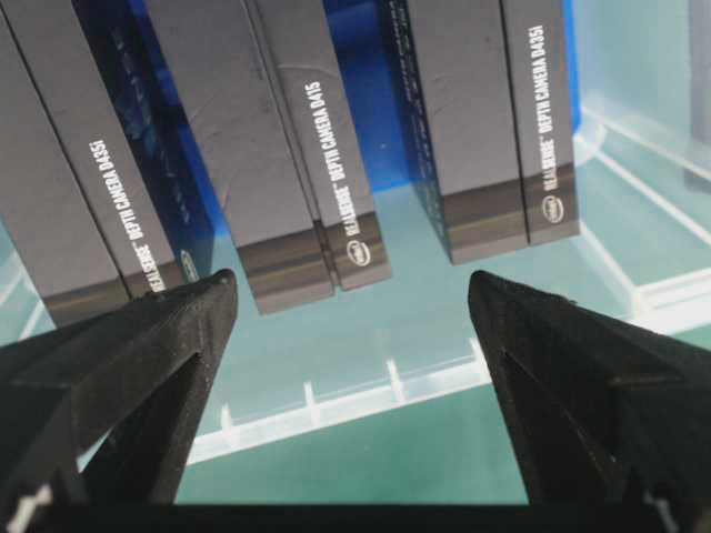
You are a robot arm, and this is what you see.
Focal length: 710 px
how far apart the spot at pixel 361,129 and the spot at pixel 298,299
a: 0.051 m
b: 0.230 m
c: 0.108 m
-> c: 0.108 m
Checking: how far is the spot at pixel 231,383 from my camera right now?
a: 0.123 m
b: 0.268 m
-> b: 0.268 m
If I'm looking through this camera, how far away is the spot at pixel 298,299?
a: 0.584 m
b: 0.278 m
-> b: 0.278 m
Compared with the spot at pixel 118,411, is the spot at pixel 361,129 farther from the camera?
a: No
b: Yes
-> b: Yes
